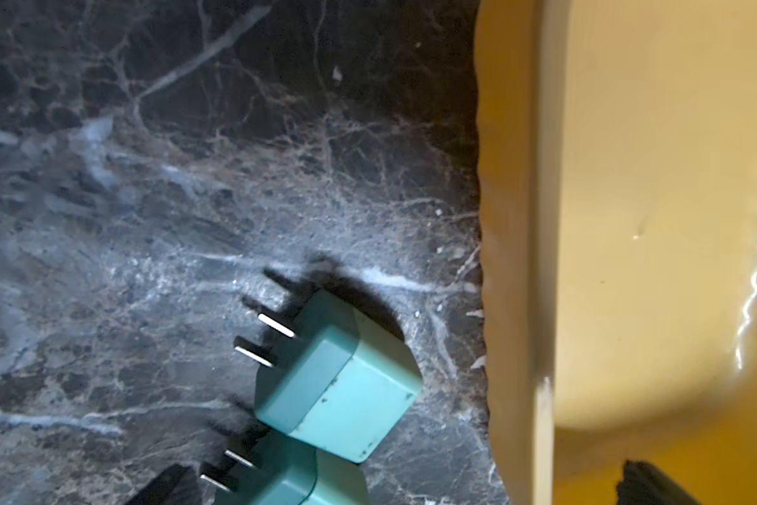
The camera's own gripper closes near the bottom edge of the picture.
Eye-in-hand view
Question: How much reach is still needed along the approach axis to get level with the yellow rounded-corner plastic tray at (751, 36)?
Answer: Roughly 11.3 cm

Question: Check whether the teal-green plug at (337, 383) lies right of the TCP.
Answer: Nope

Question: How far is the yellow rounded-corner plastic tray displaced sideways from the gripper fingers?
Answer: 13.0 cm to the right

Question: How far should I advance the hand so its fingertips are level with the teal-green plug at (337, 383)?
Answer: Roughly 4.3 cm

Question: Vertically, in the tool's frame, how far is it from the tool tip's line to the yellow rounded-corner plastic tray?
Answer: 7.9 cm up

